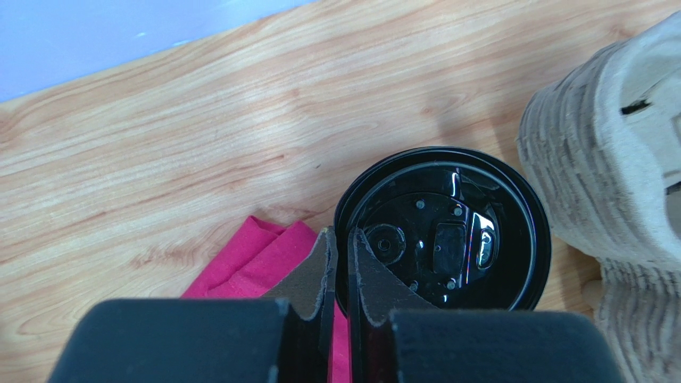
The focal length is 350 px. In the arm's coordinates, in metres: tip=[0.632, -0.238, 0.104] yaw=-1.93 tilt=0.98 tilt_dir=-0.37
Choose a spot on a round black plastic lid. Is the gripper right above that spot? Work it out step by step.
Round black plastic lid: at (440, 204)
Where the gripper would land: (342, 235)
Error right in the picture ≈ 0.042 m
Error up in the picture ≈ 0.016 m
Picture right, in the arm's axes = (cos(yaw), sin(yaw)) = (cos(-1.93), sin(-1.93)) = (-0.352, -0.936)
Picture up, in the arm's axes = (-sin(yaw), cos(yaw)) = (0.936, -0.352)
Move = error right * picture right + error up * picture up = 0.042 * (-0.352, -0.936) + 0.016 * (0.936, -0.352) = (0.000, -0.045) m
Target = tip + move = (0.632, -0.238) + (0.000, -0.045) = (0.632, -0.283) m
Length of the move = sqrt(0.000^2 + (-0.045)^2) = 0.045 m
Lined up (within 0.02 m)? 0.045 >= 0.02, so no
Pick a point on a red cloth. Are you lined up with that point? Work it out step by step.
Red cloth: at (266, 250)
Where the gripper would land: (342, 235)
Error right in the picture ≈ -0.045 m
Error up in the picture ≈ -0.008 m
Picture right, in the arm's axes = (cos(yaw), sin(yaw)) = (cos(-1.93), sin(-1.93)) = (-0.352, -0.936)
Picture up, in the arm's axes = (-sin(yaw), cos(yaw)) = (0.936, -0.352)
Move = error right * picture right + error up * picture up = -0.045 * (-0.352, -0.936) + (-0.008) * (0.936, -0.352) = (0.008, 0.045) m
Target = tip + move = (0.632, -0.238) + (0.008, 0.045) = (0.640, -0.193) m
Length of the move = sqrt(0.008^2 + 0.045^2) = 0.046 m
Lined up (within 0.02 m)? 0.046 >= 0.02, so no
